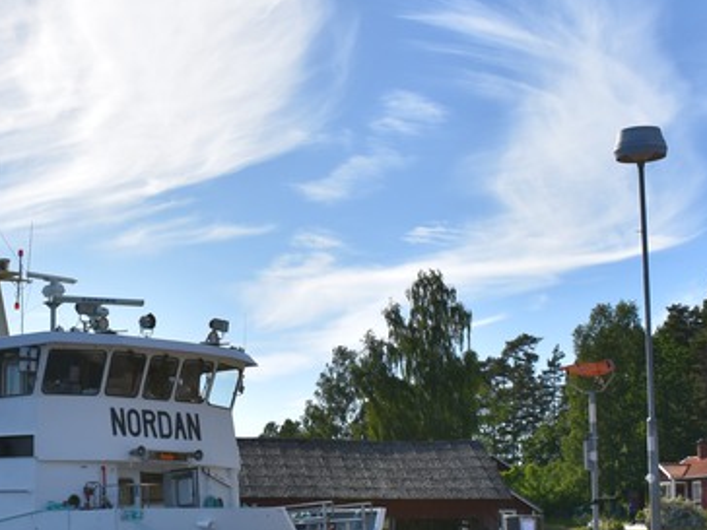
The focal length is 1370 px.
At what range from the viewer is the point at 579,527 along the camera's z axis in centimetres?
5324

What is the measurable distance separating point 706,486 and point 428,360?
1693cm

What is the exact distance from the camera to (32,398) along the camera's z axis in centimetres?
2187

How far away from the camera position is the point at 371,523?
22.8 meters

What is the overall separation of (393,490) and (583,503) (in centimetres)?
2288

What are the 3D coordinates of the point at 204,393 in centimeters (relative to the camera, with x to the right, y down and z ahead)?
(-263, 227, 2400)

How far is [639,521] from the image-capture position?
57.5m

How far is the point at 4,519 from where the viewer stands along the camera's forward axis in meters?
21.3

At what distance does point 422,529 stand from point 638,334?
33717mm

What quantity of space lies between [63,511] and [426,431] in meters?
36.9

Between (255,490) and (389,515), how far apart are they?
4579mm

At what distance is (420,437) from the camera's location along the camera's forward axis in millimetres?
57018

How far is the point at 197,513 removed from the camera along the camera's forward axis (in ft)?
69.2

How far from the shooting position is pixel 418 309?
191ft

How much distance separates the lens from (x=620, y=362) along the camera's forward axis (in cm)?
7169

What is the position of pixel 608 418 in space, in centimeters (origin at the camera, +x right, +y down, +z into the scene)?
(1227, 746, 6749)

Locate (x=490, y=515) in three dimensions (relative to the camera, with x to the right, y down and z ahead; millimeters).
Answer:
(4104, 7588, 41671)
